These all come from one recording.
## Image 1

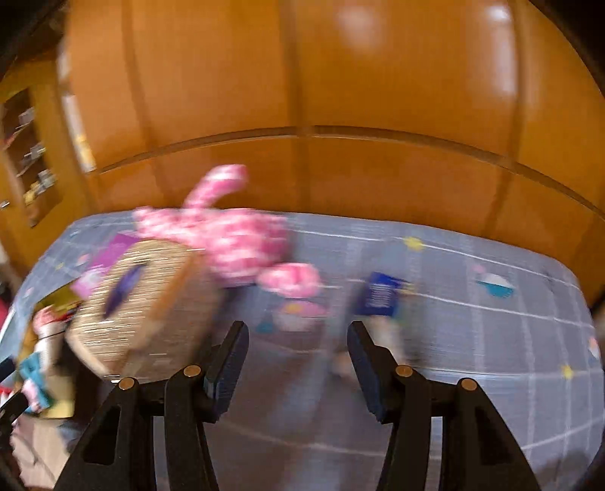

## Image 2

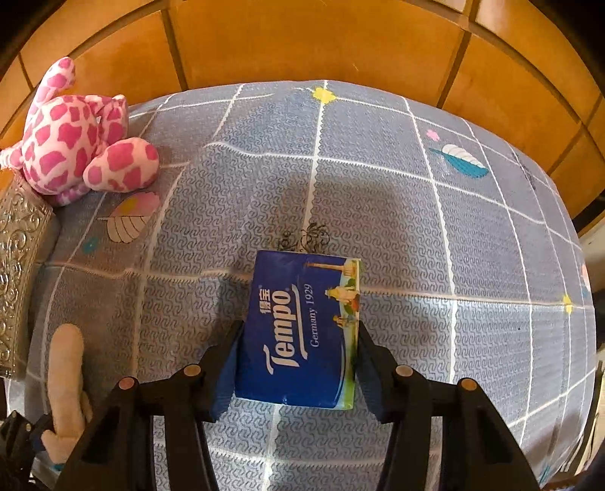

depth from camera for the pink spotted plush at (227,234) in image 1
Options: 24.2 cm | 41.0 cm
24.2 cm
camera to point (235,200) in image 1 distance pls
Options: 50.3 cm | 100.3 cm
50.3 cm
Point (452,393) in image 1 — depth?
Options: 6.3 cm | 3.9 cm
6.3 cm
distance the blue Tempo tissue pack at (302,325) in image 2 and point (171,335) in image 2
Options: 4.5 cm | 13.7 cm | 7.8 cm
7.8 cm
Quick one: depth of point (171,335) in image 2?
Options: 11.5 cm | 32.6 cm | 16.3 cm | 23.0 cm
11.5 cm
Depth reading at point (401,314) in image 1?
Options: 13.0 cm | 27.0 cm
27.0 cm
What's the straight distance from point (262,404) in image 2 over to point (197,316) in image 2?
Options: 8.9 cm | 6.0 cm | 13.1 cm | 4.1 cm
6.0 cm
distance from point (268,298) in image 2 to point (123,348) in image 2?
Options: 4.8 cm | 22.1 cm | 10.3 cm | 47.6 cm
10.3 cm
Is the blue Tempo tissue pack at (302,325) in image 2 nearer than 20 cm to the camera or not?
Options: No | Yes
Yes
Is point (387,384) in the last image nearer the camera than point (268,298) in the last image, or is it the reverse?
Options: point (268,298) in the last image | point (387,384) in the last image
point (387,384) in the last image
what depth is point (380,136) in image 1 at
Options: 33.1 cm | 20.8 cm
33.1 cm
